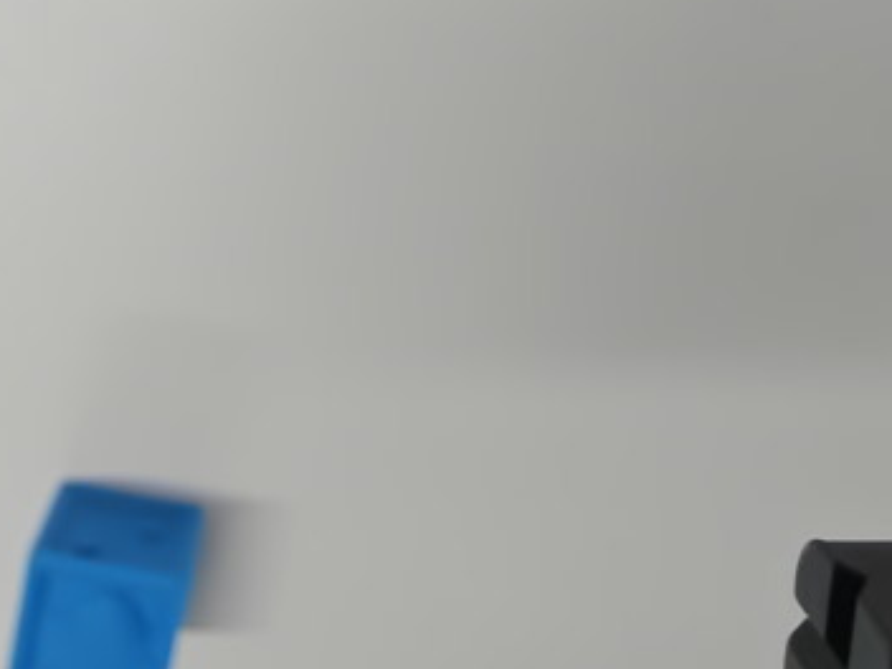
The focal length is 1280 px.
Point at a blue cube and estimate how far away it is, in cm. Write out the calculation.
Location: (115, 556)
Endpoints: (25, 582), (182, 613)
Size in pixels = sqrt((182 - 25)^2 + (613 - 582)^2) = 160 px
Physical size ≈ 5.3 cm
Distance from the camera = focal length * physical size / size in pixels = 1280 * 5.3 / 160 = 42.4 cm
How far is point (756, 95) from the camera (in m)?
0.43
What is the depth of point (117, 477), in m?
0.47
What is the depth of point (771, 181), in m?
0.44
